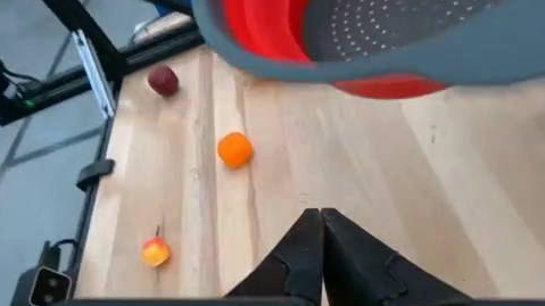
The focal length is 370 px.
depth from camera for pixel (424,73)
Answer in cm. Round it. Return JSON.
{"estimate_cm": 11}
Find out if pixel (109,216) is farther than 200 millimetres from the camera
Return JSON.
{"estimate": true}
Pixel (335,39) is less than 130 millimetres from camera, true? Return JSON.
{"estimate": false}
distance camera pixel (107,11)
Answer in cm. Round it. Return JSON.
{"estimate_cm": 292}
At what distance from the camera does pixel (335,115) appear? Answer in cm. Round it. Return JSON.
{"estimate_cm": 45}
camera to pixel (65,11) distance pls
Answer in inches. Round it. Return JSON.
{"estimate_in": 24}
